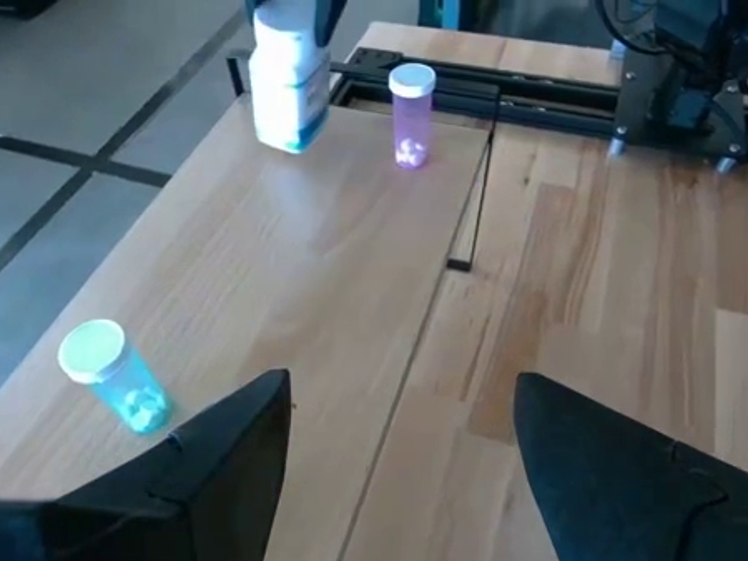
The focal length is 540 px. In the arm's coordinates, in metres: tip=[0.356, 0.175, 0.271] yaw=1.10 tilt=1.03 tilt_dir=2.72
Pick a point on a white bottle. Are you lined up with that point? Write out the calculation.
White bottle: pixel (286, 74)
Going straight down, the gripper lands: below the image
Error right in the image ≈ -0.061 m
Error up in the image ≈ 0.257 m
Image right, in the arm's axes = (cos(yaw), sin(yaw)) = (cos(1.10), sin(1.10)) = (0.454, 0.891)
Image up, in the arm's axes = (-sin(yaw), cos(yaw)) = (-0.891, 0.454)
Move = error right × image right + error up × image up = -0.061 × (0.454, 0.891) + 0.257 × (-0.891, 0.454) = (-0.257, 0.062) m
Goal = tip + move = (0.356, 0.175) + (-0.257, 0.062) = (0.099, 0.237) m
Distance to move = √((-0.257)² + 0.062²) = 0.264 m
Lined up (within 0.02 m)? 0.264 ≥ 0.02, so no
